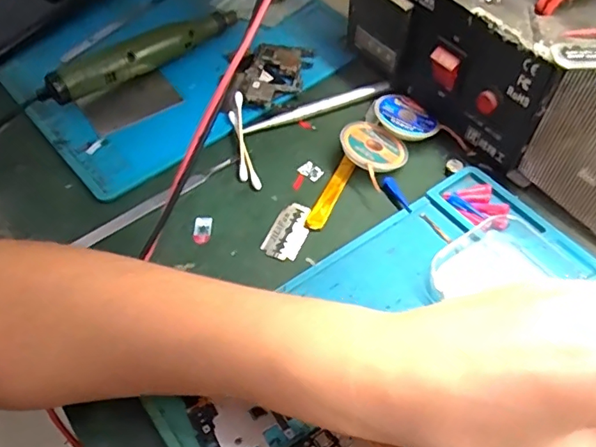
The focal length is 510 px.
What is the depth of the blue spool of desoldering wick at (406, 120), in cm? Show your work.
Opposite edges: (379, 97), (427, 139)
Actual size across the view ≈ 4.3 cm
Size in the image = √((427 - 379)² + (139 - 97)²) = 64 px
Distance from the camera = focal length × actual size / size in the image = 510 × 4.3 / 64 = 34.3 cm
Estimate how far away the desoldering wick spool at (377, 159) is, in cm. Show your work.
Opposite edges: (349, 123), (395, 170)
Actual size across the view ≈ 4.3 cm
Size in the image = √((395 - 349)² + (170 - 123)²) = 66 px
Distance from the camera = focal length × actual size / size in the image = 510 × 4.3 / 66 = 33.2 cm
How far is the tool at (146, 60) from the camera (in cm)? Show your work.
Opposite edges: (36, 93), (237, 17)
Actual size across the view ≈ 16.3 cm
Size in the image = √((237 - 36)² + (93 - 17)²) = 215 px
Distance from the camera = focal length × actual size / size in the image = 510 × 16.3 / 215 = 38.7 cm
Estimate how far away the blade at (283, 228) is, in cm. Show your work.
Opposite edges: (302, 205), (275, 258)
Actual size across the view ≈ 3.7 cm
Size in the image = √((302 - 275)² + (258 - 205)²) = 59 px
Distance from the camera = focal length × actual size / size in the image = 510 × 3.7 / 59 = 32.0 cm
